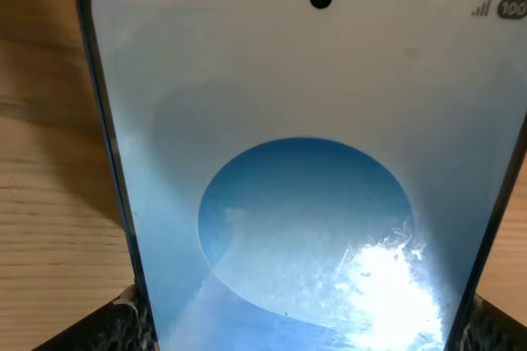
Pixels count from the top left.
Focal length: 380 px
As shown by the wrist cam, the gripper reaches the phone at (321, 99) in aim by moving up.
